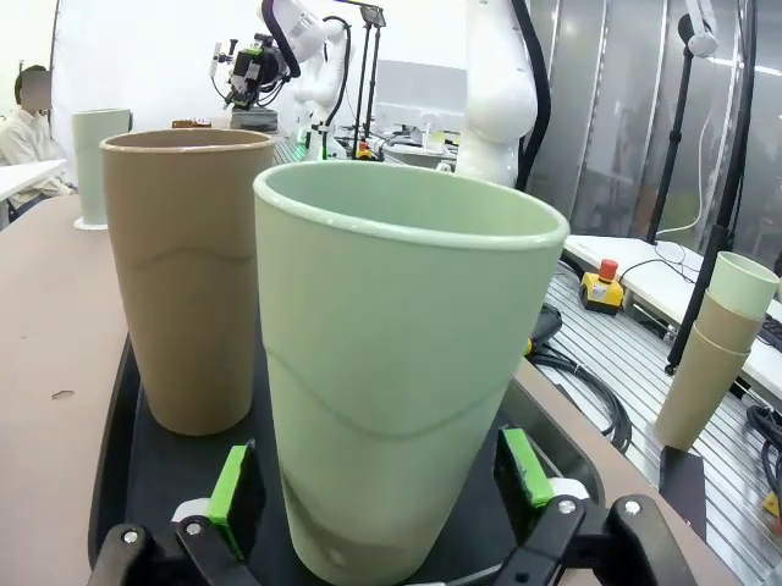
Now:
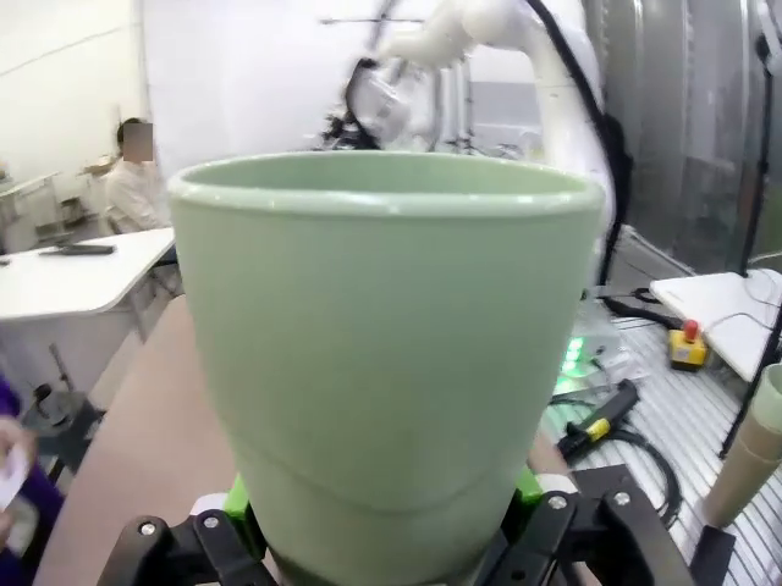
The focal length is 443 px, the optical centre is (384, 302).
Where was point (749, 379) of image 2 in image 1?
[675, 317]
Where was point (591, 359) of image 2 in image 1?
hidden
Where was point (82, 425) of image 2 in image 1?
out of view
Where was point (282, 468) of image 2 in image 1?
on the gripper
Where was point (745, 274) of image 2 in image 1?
[654, 242]
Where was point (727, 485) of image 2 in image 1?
[688, 391]
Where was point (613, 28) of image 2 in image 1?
hidden
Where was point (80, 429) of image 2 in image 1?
out of view
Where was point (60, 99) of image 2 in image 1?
out of view
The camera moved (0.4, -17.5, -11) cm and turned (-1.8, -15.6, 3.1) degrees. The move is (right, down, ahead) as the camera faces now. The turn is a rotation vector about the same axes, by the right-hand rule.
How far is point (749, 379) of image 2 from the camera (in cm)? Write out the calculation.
In image 1: (675, 317)
Lens distortion: too large to triangulate
Estimated depth: about 64.7 cm
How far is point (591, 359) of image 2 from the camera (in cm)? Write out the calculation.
In image 1: hidden, so can't triangulate
Estimated depth: about 73.9 cm
